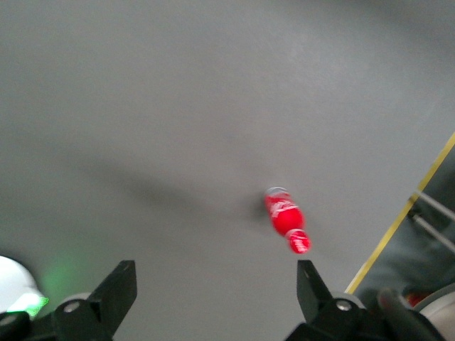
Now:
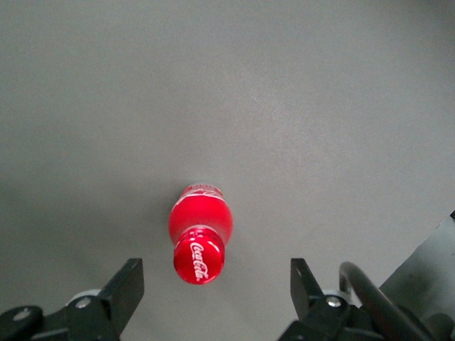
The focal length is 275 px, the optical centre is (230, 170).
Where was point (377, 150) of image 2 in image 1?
[369, 135]
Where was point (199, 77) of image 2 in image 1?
[244, 131]
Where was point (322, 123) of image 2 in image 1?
[328, 131]
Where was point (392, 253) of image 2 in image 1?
[395, 194]
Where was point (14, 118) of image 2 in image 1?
[154, 190]
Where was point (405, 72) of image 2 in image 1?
[377, 76]
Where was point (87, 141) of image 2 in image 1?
[195, 189]
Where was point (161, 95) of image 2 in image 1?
[227, 150]
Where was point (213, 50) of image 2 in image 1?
[248, 112]
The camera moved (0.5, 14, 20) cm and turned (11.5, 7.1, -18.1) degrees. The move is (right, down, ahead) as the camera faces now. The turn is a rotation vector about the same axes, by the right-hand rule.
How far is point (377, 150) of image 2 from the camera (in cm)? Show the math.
Same point in image 1: (369, 135)
Lens distortion: small
Corrected for the turn = (369, 135) rotated by (-11.5, -7.1, 18.1) degrees = (325, 228)
Disparity in y = 228 − 150 = 78 px
Pixels from centre = 228 − 170 = 58 px
Depth = (focal length × move down − pixels from centre × move ahead) ÷ disparity = (275 × 14 − 58 × 20) ÷ 78 = (3850 − 1160) ÷ 78 = 2690 ÷ 78 = 34.5 cm
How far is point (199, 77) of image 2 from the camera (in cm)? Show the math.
Same point in image 1: (244, 131)
Lens distortion: small
Corrected for the turn = (244, 131) rotated by (-11.5, -7.1, 18.1) degrees = (213, 187)
Disparity in y = 187 − 77 = 110 px
Pixels from centre = 187 − 170 = 17 px
Depth = (focal length × move down − pixels from centre × move ahead) ÷ disparity = (275 × 14 − 17 × 20) ÷ 110 = (3850 − 340) ÷ 110 = 3510 ÷ 110 = 31.9 cm
